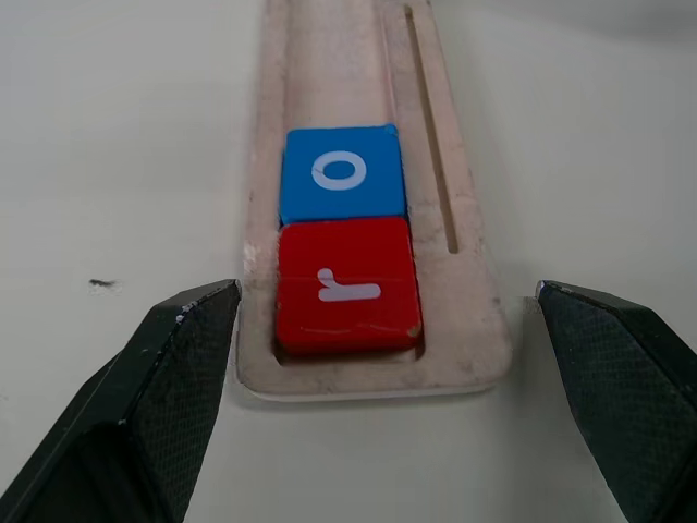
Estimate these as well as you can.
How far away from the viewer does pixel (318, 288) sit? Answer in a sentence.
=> Pixel (318, 288) sits 9.5 cm from the camera.
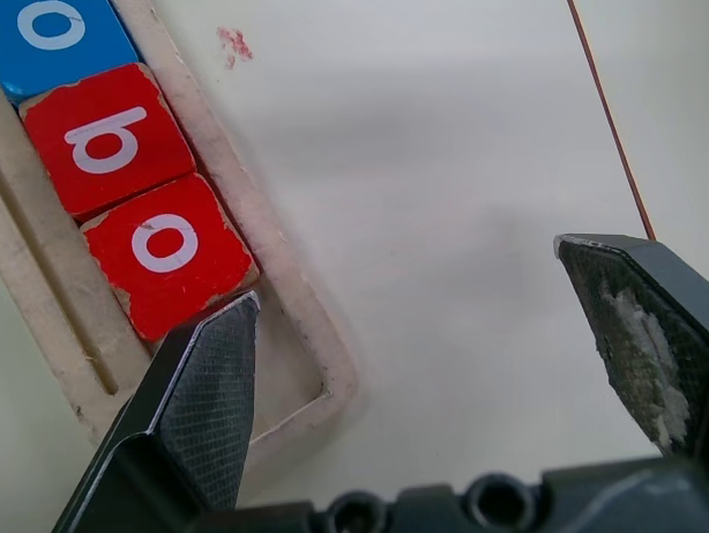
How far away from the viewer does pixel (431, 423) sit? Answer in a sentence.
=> Pixel (431, 423) sits 12.4 cm from the camera.
